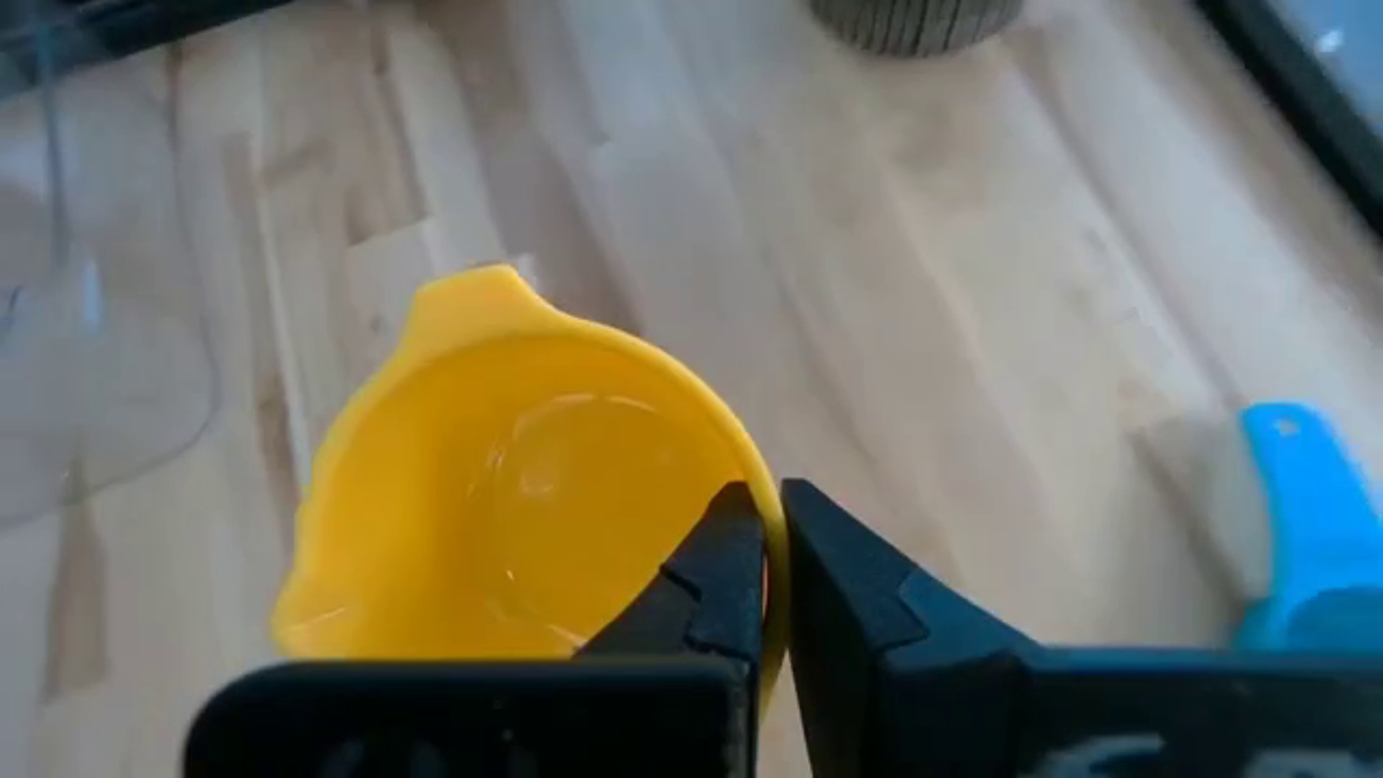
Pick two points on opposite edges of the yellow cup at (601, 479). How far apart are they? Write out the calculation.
Actual size ~ 6.6 cm
Edge pixels: (318, 453), (777, 496)
Size in the image = sqrt((777 - 318)**2 + (496 - 453)**2) = 461 px
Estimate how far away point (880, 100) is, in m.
0.361
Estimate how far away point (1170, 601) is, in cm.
27.7
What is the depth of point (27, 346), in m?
0.359
